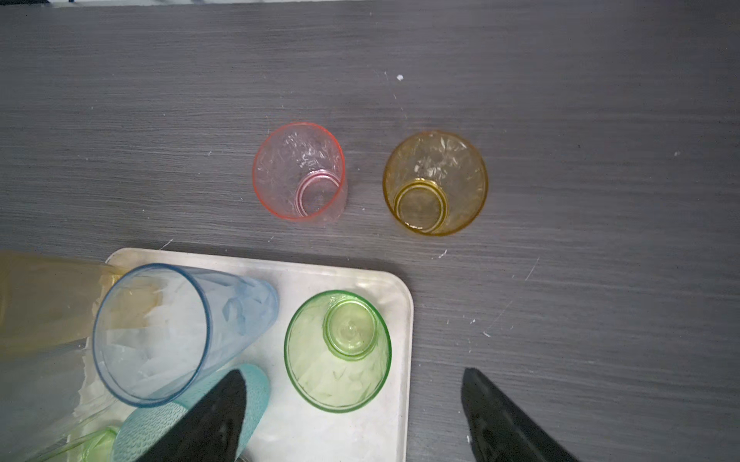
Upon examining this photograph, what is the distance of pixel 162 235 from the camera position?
0.332 m

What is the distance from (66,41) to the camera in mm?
398

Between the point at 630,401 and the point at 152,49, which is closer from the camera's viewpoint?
the point at 630,401

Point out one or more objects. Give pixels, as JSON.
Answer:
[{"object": "short amber glass", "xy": [436, 183]}]

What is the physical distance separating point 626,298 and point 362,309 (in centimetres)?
27.1

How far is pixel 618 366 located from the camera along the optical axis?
0.838ft

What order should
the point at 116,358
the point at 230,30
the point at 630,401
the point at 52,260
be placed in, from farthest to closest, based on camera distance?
the point at 230,30 > the point at 630,401 > the point at 52,260 > the point at 116,358

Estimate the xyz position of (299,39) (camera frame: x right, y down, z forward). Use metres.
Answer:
(-0.082, -0.246, 0.353)

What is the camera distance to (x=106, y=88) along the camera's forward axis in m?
0.376

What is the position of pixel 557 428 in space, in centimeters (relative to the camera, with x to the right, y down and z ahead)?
(19.5, 18.0, 25.4)

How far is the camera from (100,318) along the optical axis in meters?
0.168

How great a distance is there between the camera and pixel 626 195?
0.277m

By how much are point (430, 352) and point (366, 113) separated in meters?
0.273

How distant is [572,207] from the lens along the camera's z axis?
282mm

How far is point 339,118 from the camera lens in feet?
1.082

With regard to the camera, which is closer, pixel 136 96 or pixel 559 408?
pixel 559 408

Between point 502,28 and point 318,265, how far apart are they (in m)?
0.356

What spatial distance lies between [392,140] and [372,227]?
104 mm
